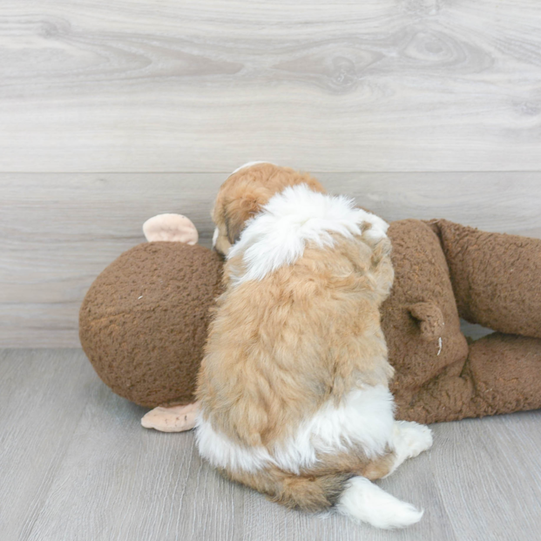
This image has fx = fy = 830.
The width across the havanese puppy seen at (303,351) works out to 13.6 cm.
Measured from the camera, the havanese puppy seen at (303,351) is 59.7 cm away.
